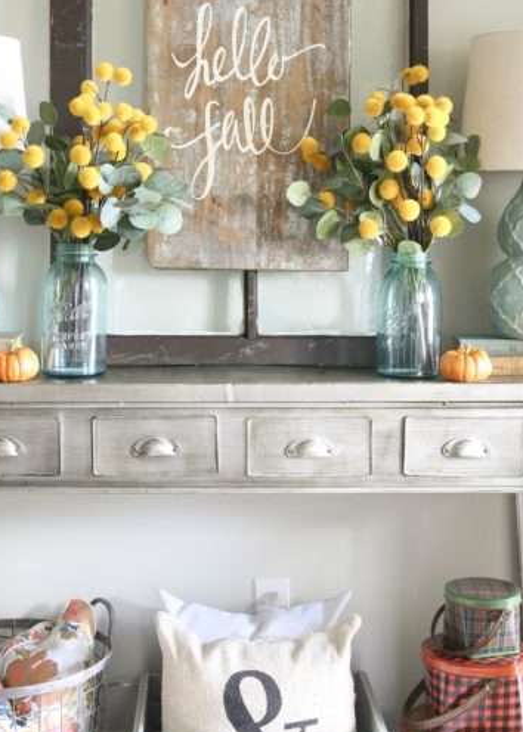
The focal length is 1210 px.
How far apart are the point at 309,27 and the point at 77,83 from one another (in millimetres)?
523

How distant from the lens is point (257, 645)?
250 cm

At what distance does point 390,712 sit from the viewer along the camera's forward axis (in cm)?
283

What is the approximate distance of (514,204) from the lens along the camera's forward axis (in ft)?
8.50

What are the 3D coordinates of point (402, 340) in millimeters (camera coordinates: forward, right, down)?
(2494, 290, -53)

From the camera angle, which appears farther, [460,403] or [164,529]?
[164,529]

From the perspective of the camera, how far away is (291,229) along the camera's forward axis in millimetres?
2662

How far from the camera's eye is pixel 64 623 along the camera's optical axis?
2.57 metres

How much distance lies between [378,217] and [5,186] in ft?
2.48

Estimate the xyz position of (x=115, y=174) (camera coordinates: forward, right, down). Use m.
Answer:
(2.44, -0.30, -0.39)

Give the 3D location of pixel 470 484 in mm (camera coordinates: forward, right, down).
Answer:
(2368, 408, 232)

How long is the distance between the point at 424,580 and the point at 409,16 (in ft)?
4.18

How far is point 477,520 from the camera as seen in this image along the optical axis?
2.79m

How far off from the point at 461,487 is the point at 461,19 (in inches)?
41.3

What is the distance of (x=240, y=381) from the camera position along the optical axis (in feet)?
7.85

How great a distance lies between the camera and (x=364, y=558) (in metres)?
2.80

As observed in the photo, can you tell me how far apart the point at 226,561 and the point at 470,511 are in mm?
573

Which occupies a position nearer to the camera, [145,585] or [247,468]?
[247,468]

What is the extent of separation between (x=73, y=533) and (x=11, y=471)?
0.46 meters

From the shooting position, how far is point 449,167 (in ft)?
8.06

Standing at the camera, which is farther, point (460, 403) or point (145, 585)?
point (145, 585)
